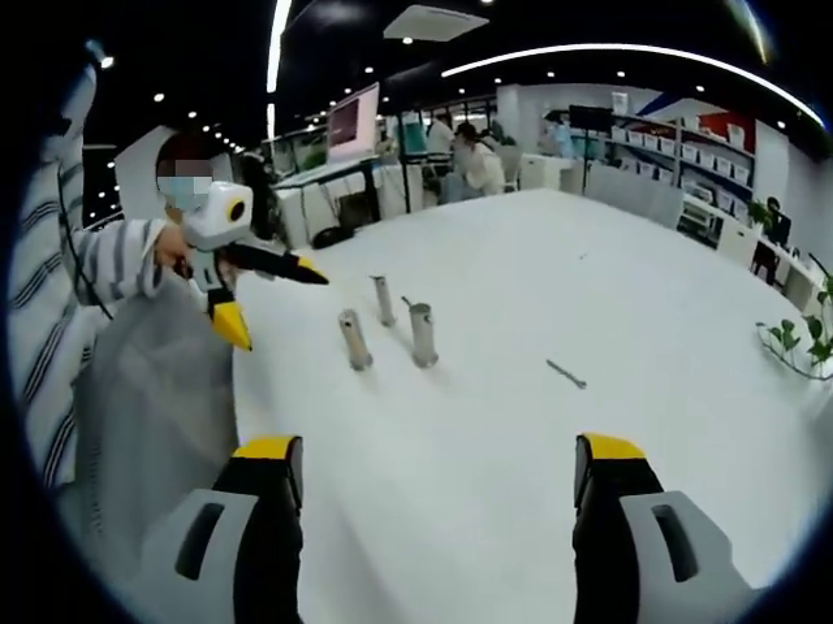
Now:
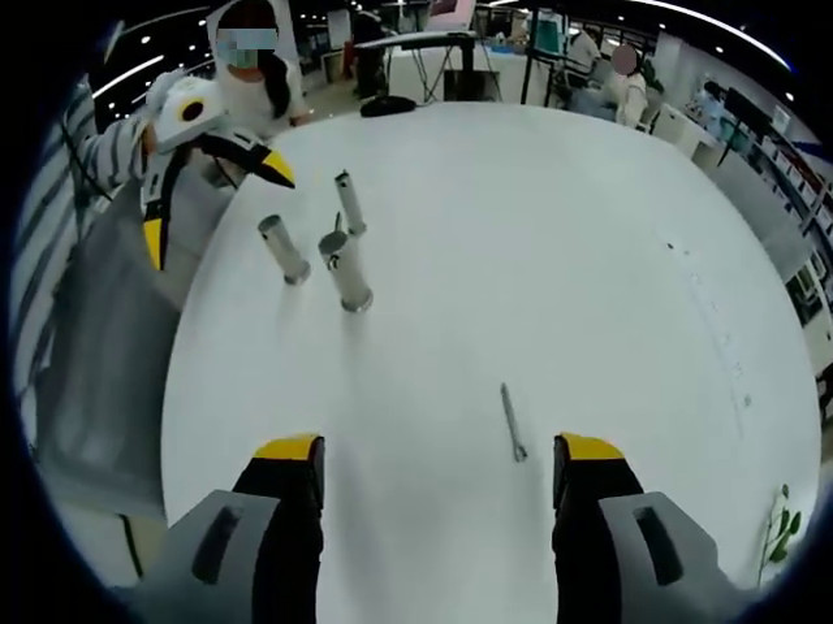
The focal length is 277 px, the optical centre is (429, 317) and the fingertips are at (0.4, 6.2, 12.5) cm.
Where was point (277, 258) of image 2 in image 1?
[351, 346]
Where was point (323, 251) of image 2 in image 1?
[415, 315]
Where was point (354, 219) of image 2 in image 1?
[387, 312]
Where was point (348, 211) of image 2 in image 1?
[383, 305]
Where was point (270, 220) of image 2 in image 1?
[349, 311]
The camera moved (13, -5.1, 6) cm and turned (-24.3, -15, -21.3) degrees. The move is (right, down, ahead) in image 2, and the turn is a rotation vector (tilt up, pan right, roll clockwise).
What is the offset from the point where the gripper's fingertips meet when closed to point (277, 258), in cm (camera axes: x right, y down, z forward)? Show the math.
In image 1: (351, 346)
Lens distortion: too large to triangulate
Depth by eye ≈ 19.3 cm
Right of the camera ≈ -12.1 cm
Down from the camera ≈ -4.8 cm
From the fingertips = (right, down, depth) - fingertips = (-12.1, -4.8, 19.3) - (0.4, 6.2, 12.5) = (-12.5, -11.0, 6.8) cm
Between the fingers? no
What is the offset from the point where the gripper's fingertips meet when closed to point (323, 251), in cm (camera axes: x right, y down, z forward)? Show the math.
In image 1: (415, 315)
Lens distortion: small
Without the rotation = (415, 315) rotated by (24.3, 15, 21.3) degrees = (516, 199)
Shift in x = 516 - 323 = 193 px
Pixels from centre = 516 - 429 = 87 px
Depth = (focal length × move right - pixels from centre × move ahead) / shift = (277 × 13 - 87 × 6) / 193 = (3601 - 522) / 193 = 3079 / 193 = 16.0 cm
Right of the camera ≈ -6.6 cm
Down from the camera ≈ -4.1 cm
From the fingertips = (right, down, depth) - fingertips = (-6.6, -4.1, 16.0) - (0.4, 6.2, 12.5) = (-7.0, -10.3, 3.5) cm
Between the fingers? no
